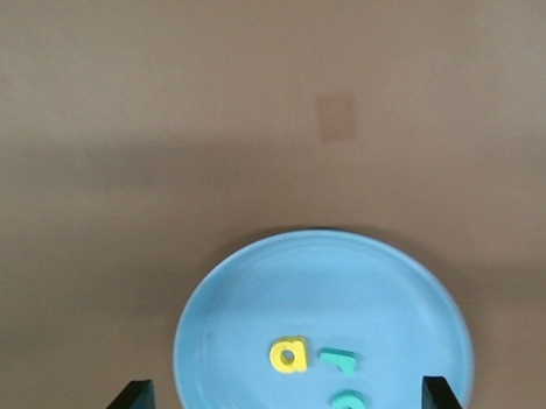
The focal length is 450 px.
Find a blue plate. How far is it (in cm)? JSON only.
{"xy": [309, 338], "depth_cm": 31.7}
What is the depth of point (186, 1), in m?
0.28
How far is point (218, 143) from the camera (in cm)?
29.5
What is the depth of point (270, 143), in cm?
29.3
